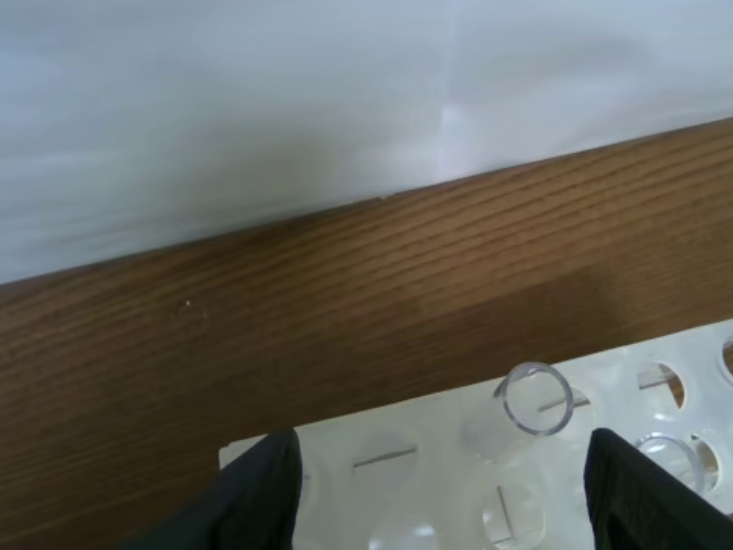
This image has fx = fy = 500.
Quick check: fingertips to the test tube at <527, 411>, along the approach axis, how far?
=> ~42 millimetres.
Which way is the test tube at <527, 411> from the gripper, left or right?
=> Right.
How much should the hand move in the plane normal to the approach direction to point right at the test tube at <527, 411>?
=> Right 23 millimetres and down 25 millimetres.
